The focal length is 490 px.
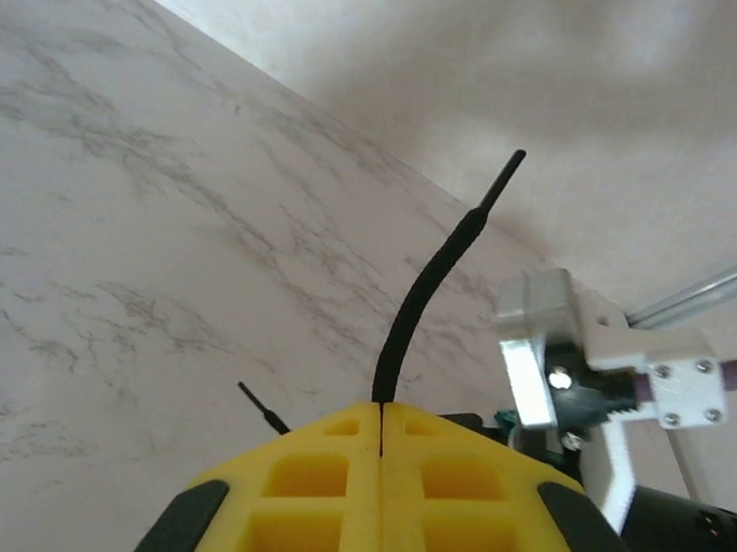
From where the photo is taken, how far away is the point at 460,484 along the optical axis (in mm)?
72

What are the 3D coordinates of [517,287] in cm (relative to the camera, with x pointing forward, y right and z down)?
(15.9, 4.9, 0.4)

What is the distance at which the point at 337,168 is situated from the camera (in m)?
0.545

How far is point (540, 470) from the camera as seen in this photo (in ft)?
0.219

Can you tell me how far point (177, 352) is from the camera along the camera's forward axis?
324 mm

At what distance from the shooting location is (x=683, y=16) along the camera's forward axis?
48.5 centimetres

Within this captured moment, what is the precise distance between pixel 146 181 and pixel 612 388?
35.9 cm

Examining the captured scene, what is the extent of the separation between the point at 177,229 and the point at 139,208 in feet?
0.100

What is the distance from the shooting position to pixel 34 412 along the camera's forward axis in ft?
0.846

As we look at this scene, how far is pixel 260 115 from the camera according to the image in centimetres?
50.6

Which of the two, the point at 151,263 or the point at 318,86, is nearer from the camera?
the point at 151,263

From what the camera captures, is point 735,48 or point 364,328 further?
point 735,48

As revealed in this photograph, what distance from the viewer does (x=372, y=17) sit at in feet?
1.632

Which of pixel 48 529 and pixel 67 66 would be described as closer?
pixel 48 529

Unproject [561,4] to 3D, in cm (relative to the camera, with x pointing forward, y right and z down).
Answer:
(48.0, 19.4, -27.2)

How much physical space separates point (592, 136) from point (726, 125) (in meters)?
0.158

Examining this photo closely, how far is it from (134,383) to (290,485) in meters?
0.262
